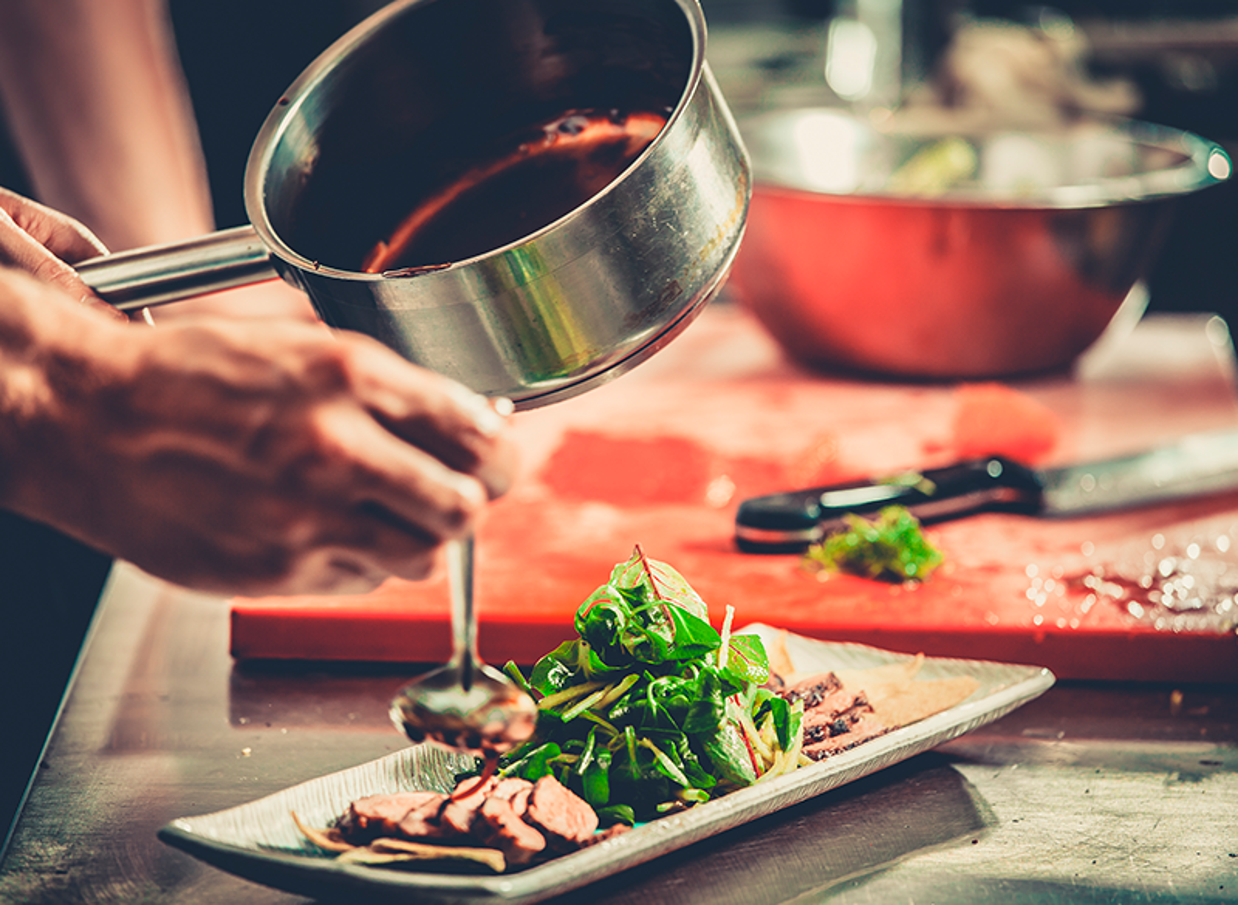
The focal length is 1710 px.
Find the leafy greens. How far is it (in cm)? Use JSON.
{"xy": [655, 701], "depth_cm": 56.7}
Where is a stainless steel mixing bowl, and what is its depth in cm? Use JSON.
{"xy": [955, 239], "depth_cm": 93.3}
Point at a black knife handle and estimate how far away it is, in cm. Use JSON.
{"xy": [878, 494], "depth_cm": 77.8}
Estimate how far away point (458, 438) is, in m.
0.460
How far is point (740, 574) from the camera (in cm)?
75.1
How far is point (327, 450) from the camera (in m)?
0.451
